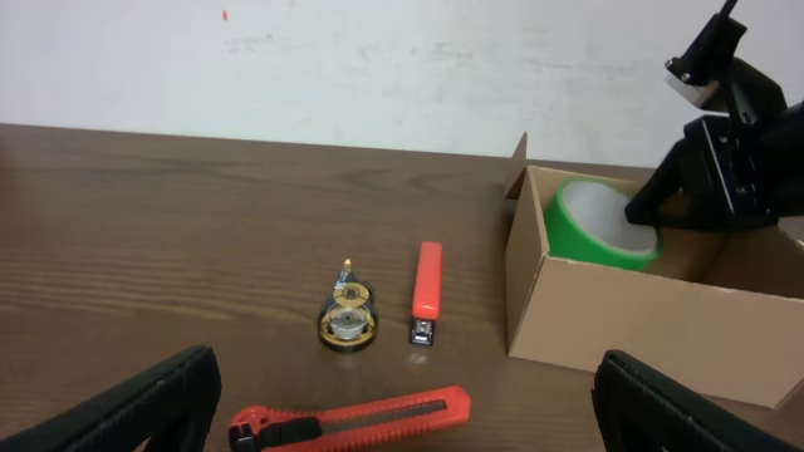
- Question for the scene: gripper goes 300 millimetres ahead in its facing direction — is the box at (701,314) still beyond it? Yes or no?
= no
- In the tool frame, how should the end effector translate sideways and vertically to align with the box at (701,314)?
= right: 185 millimetres, down: 87 millimetres
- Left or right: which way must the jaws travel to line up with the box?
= right
